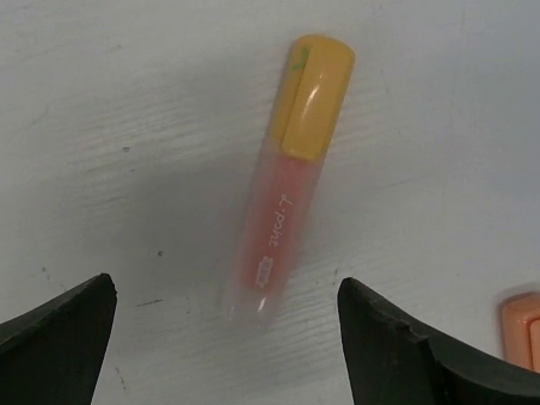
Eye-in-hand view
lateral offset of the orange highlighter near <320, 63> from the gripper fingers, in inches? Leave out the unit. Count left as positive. -1.3
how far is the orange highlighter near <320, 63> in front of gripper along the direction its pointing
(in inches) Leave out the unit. 3.0
